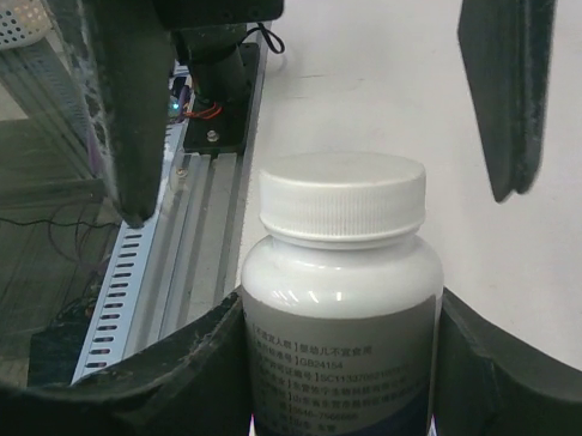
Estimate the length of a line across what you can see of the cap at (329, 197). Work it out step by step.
Physical size ≈ 3.6 cm
Opposite edges: (261, 197), (424, 197)
Apparent size = 424 - 261 = 163 px
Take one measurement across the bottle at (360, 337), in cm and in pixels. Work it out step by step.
Physical size ≈ 4.5 cm
Opposite edges: (248, 337), (436, 337)
Apparent size = 436 - 248 = 188 px
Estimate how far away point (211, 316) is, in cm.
11.1
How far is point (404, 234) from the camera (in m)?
0.100
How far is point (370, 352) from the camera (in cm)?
10.0
